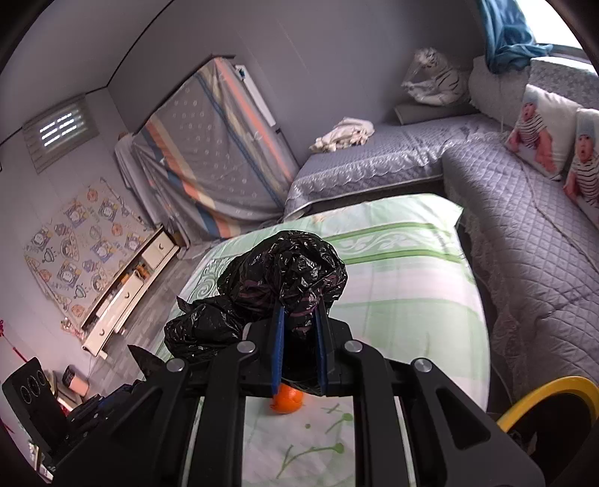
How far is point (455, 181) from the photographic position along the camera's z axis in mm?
814

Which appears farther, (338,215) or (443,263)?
(338,215)

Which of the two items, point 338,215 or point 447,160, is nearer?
point 338,215

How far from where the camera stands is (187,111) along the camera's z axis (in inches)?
65.85

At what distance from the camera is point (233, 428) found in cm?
4.3

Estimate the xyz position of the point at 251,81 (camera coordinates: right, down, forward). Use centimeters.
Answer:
(-46.1, -154.0, 176.7)

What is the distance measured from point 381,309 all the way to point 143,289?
2901 mm

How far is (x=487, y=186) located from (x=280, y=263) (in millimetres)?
829

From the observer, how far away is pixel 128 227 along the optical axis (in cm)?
242.5

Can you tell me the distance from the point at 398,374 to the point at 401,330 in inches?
10.15

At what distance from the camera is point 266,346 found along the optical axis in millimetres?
81

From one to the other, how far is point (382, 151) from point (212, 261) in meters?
1.101

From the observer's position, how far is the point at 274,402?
259mm

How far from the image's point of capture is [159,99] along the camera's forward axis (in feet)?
6.658

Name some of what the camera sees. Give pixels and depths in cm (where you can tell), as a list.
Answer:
- grey quilted corner sofa (505, 232)
- orange (287, 401): 25.4 cm
- wrapped tiger toy (434, 79): 123.2 cm

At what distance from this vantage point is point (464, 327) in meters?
0.257

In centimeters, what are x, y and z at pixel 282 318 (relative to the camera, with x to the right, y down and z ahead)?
(-0.8, 3.4, 10.2)

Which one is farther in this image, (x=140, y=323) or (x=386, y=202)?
(x=140, y=323)
